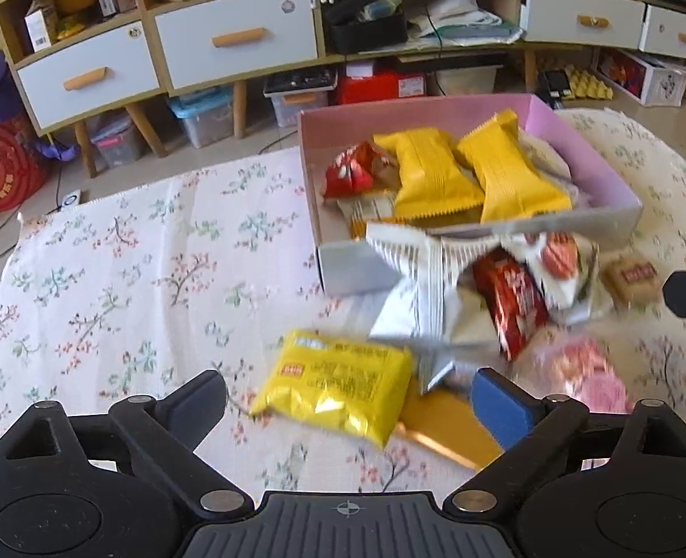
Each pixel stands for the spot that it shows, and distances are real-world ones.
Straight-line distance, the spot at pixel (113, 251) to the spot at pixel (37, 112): 86.1 cm.
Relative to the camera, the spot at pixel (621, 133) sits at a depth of 42.7 cm.
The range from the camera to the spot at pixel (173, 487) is 6.4 cm.
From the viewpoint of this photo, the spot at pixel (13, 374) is 26.7 cm away.
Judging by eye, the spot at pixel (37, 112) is 84.4 cm from the camera.
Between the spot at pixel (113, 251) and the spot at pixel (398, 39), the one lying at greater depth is the spot at pixel (398, 39).
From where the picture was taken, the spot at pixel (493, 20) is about 94.2 cm away.
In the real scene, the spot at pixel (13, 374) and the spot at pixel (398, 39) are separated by 102.9 cm, point to point.
